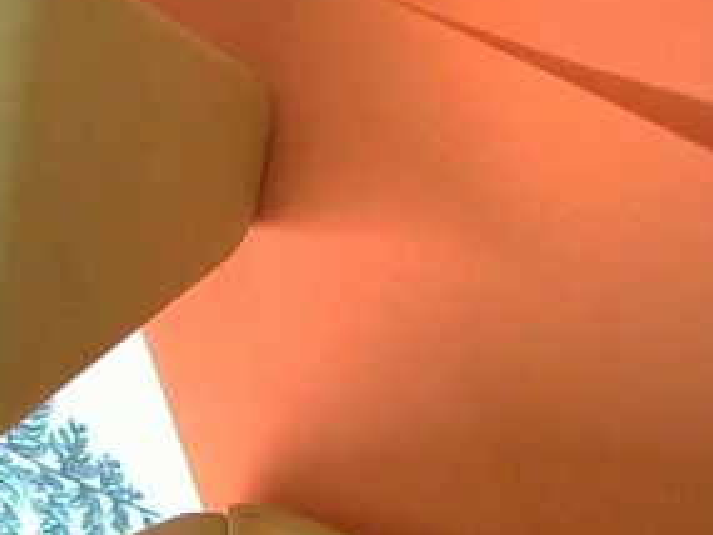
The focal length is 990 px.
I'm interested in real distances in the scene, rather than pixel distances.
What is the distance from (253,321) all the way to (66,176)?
0.114ft

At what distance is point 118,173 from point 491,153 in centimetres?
2.8

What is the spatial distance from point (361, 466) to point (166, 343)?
0.025 metres

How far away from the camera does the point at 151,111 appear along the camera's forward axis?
0.068m

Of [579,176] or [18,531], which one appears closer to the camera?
[579,176]

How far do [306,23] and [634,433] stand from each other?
1.63 inches

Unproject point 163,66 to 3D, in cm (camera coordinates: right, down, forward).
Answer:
(-1.3, -1.4, 6.8)

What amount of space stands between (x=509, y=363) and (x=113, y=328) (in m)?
0.030

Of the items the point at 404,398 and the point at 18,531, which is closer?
the point at 404,398

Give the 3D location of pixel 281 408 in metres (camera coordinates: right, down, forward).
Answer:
(-0.007, 0.013, 0.093)

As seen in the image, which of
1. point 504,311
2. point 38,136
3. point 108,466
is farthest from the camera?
point 108,466

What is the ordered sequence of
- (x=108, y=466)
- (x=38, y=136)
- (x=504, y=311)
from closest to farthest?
(x=38, y=136) < (x=504, y=311) < (x=108, y=466)

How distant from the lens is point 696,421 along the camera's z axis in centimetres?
7.1

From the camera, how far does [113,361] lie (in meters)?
0.106

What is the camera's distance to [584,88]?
0.072 meters

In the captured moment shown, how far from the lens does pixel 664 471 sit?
0.073 meters

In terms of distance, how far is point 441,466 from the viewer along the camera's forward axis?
0.273 ft

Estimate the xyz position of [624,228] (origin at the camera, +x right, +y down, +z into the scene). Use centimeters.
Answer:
(1.8, -0.3, 7.2)

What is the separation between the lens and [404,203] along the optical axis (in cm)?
8.2

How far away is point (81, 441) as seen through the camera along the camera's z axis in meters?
0.112

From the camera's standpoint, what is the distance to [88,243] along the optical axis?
0.066 meters

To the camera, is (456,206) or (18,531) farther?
(18,531)

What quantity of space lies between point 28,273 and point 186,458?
0.046 m
